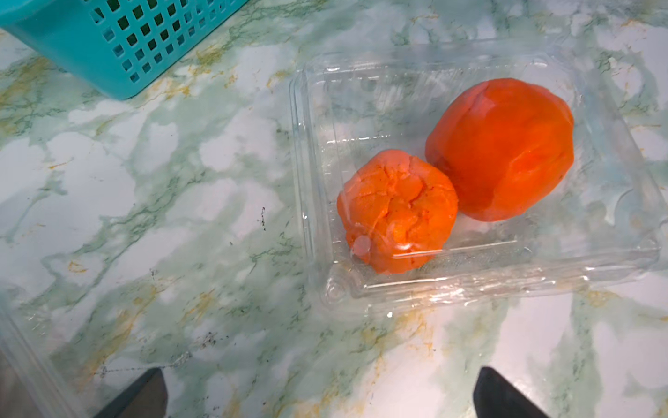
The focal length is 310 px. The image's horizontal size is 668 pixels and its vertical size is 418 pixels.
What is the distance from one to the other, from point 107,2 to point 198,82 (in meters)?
0.082

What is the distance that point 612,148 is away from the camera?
252 millimetres

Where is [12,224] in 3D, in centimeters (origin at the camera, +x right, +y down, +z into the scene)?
(-21.0, 0.9, 19.2)

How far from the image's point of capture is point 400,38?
0.271m

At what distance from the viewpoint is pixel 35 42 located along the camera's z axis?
14.8 centimetres

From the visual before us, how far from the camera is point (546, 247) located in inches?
8.68

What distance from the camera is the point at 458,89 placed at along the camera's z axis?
0.258 meters

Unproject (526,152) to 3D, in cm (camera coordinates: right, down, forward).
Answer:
(9.4, -2.6, 16.2)

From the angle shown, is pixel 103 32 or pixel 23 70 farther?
pixel 23 70

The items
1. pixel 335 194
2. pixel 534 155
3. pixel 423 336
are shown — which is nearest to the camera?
pixel 534 155

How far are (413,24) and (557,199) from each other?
0.174 m

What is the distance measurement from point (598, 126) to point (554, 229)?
3.81 inches

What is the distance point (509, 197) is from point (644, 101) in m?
0.200

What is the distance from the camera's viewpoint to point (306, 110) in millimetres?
240

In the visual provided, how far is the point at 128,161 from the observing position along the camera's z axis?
21.3 centimetres

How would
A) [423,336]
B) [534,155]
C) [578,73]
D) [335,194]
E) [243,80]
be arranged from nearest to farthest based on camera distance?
[534,155] → [423,336] → [335,194] → [243,80] → [578,73]

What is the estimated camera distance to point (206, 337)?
7.21 inches

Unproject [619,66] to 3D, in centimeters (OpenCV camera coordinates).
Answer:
(24.0, -11.2, 28.0)

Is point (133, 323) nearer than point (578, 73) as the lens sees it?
Yes

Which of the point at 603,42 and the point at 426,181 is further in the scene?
the point at 603,42

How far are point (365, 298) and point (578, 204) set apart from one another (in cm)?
16.5

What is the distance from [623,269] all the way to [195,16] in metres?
0.337

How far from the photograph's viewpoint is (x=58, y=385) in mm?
168
